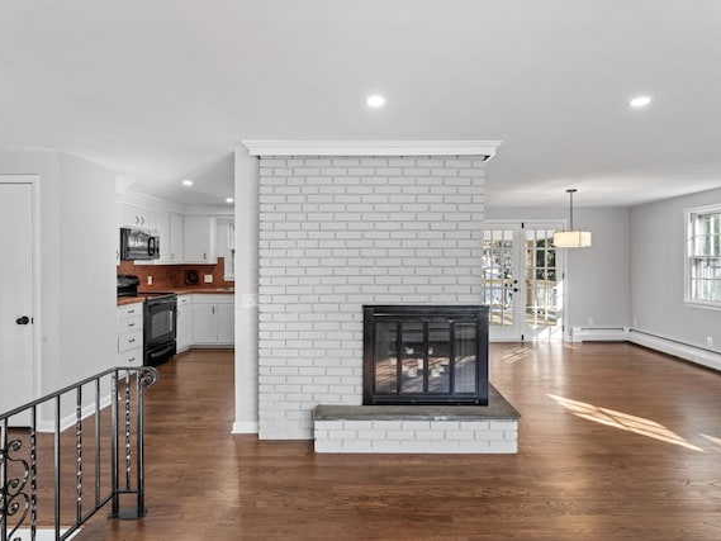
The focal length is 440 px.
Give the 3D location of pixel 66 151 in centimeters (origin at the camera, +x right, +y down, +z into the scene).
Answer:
(-243, -98, 363)

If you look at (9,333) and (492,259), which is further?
(492,259)

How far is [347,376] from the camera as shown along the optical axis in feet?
11.3

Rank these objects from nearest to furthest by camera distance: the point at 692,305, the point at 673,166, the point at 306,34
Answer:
the point at 306,34 → the point at 673,166 → the point at 692,305

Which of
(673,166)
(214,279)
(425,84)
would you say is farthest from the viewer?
(214,279)

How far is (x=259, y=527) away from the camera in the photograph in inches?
90.5

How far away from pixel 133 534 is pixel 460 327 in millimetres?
2447

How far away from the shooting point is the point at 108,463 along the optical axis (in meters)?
3.08

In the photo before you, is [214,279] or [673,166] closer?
[673,166]

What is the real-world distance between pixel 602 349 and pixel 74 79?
7407 mm

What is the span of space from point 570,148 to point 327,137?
6.60 ft

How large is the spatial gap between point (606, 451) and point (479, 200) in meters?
2.06

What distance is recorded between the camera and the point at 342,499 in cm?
257

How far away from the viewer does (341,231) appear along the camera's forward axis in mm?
3435

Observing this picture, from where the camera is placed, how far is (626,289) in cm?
749

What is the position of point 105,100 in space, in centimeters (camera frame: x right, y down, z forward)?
(-146, -97, 252)

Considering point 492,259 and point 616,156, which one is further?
point 492,259

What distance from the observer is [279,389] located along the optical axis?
135 inches

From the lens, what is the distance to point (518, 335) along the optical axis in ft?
25.1

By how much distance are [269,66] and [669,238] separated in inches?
261

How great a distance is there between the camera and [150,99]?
8.20ft

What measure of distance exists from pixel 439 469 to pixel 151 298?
14.1 feet

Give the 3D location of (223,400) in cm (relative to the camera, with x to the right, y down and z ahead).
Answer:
(-137, 131, 442)
